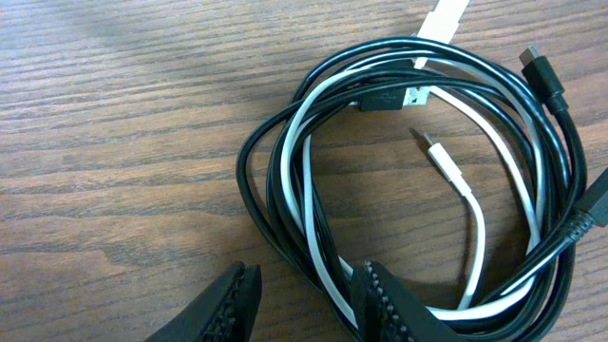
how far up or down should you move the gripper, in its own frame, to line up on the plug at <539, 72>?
up by 53 mm
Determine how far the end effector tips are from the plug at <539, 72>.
131 mm
